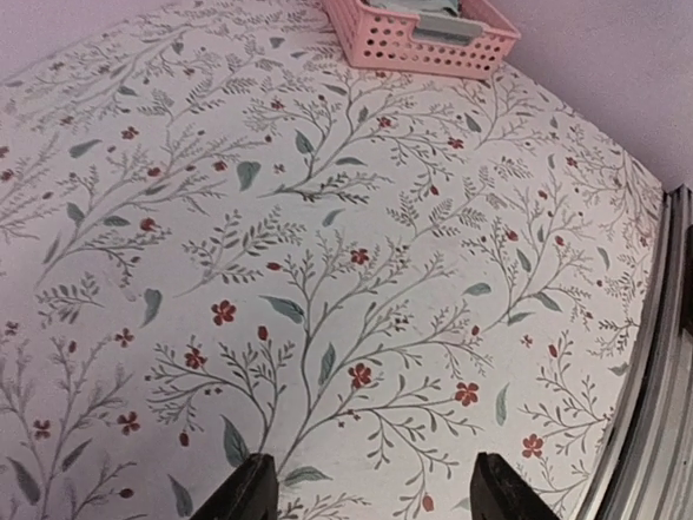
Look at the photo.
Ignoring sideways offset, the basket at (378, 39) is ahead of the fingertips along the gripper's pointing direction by 39.5 cm.
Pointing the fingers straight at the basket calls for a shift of 0.4 cm to the right and 14.7 cm up.
